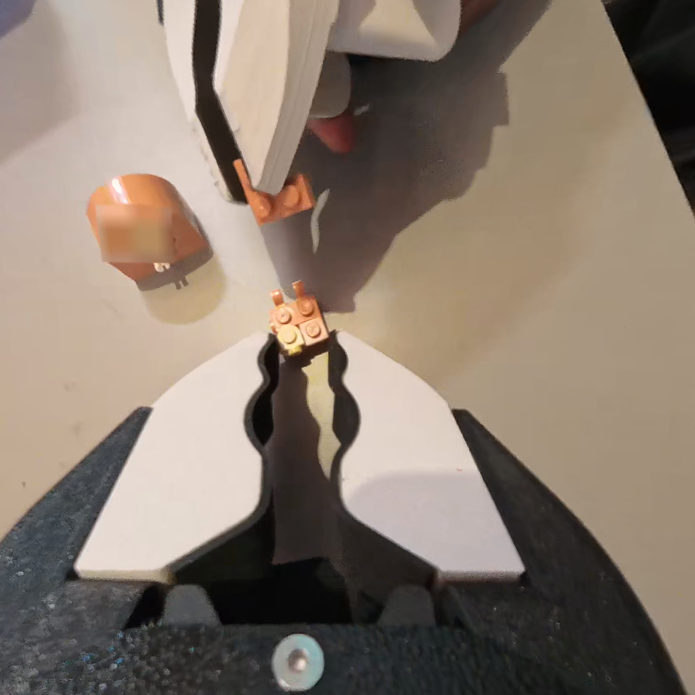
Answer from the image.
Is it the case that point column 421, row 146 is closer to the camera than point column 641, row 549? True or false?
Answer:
False.
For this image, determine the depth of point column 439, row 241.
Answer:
About 158 millimetres.
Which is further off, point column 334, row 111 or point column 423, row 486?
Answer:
Point column 334, row 111.
